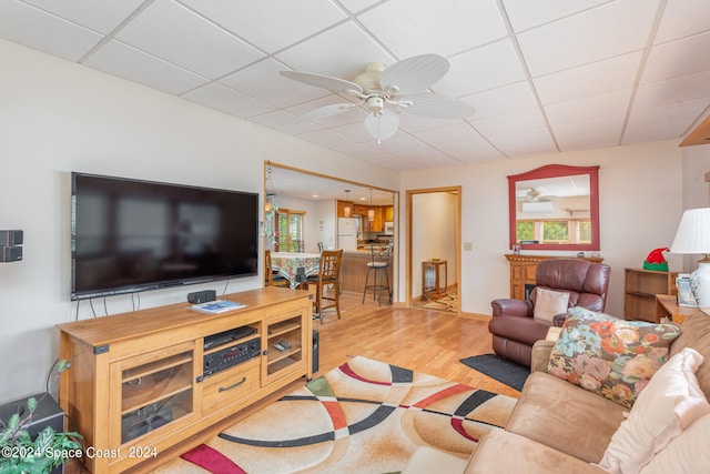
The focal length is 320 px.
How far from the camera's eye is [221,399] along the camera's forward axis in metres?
2.10

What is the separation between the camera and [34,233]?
6.35 feet

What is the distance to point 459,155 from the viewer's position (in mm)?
4469

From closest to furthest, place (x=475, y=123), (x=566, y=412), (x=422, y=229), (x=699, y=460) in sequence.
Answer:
1. (x=699, y=460)
2. (x=566, y=412)
3. (x=475, y=123)
4. (x=422, y=229)

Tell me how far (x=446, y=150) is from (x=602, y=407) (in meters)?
3.29

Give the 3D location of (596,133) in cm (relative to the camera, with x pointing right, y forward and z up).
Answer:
(262, 348, 112)

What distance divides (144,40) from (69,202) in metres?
1.13

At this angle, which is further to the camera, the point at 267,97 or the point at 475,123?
the point at 475,123

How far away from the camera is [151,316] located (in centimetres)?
204

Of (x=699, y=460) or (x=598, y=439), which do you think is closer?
(x=699, y=460)

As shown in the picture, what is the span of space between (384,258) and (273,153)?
339 cm

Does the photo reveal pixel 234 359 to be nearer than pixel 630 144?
Yes

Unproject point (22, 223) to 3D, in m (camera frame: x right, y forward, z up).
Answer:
(-1.96, 1.89, 0.08)

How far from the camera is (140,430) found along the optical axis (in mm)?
1773

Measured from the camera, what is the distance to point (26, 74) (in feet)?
6.23

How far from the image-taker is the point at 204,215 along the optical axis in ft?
8.37

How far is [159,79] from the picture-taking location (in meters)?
2.30

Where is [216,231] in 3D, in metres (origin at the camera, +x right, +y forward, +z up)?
(-1.14, 2.64, 0.05)

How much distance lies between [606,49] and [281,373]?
3072 mm

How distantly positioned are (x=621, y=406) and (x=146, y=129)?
3.39 meters

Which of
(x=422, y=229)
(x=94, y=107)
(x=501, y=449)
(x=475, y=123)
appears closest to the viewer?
(x=501, y=449)

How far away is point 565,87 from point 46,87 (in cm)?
348

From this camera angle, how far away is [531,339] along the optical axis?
2891 mm
